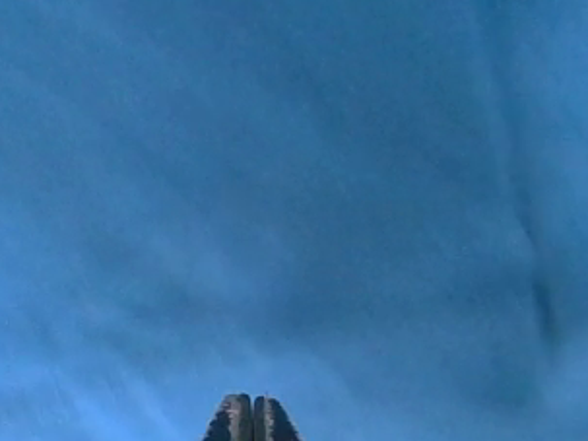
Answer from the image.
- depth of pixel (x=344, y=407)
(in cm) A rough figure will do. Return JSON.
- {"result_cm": 17}
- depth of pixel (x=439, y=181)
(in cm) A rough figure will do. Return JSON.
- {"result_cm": 15}
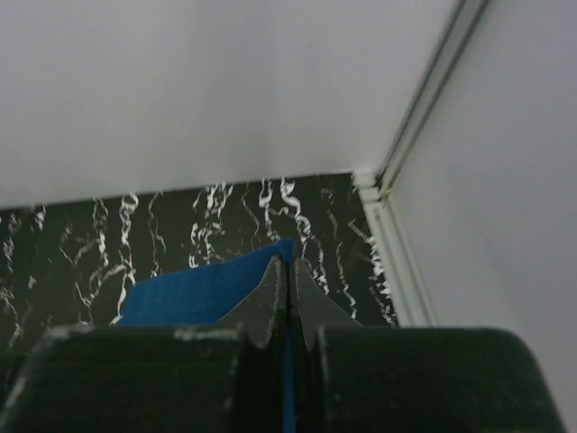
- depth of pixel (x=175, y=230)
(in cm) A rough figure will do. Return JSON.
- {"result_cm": 54}
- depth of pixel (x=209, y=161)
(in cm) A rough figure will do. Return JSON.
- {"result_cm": 54}
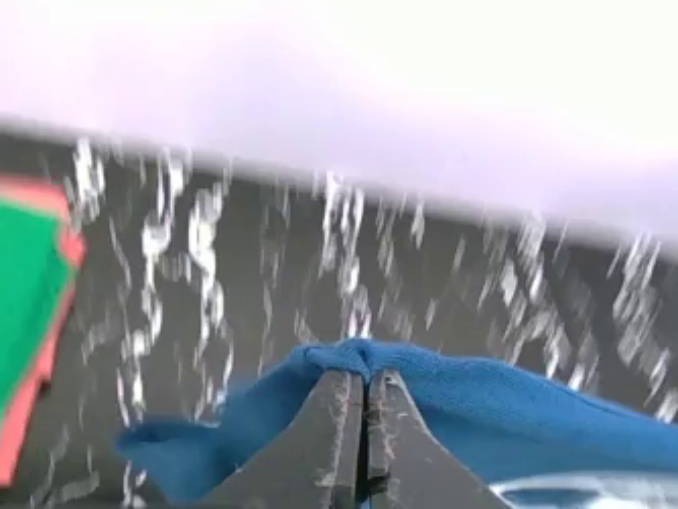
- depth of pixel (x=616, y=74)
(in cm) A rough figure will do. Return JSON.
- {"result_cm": 67}
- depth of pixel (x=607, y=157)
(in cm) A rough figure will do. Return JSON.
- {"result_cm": 76}
